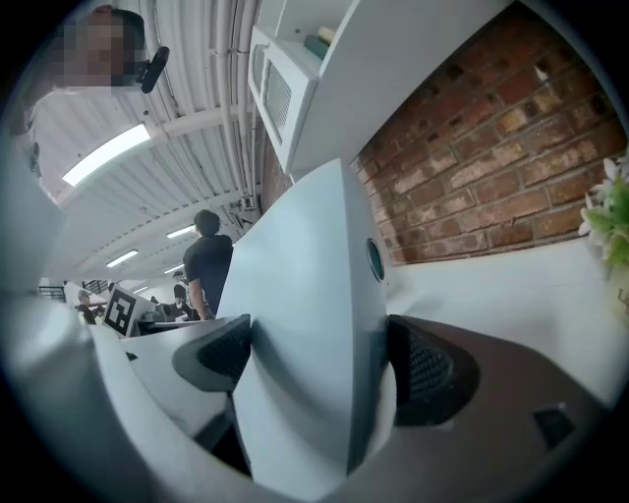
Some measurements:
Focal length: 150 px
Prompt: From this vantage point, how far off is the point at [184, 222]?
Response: about 303 centimetres

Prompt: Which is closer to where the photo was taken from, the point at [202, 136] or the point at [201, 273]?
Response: the point at [201, 273]

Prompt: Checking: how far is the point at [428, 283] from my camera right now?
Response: about 35 centimetres

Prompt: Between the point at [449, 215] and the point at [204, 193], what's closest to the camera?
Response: the point at [449, 215]

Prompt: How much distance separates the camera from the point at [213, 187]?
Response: about 268 centimetres

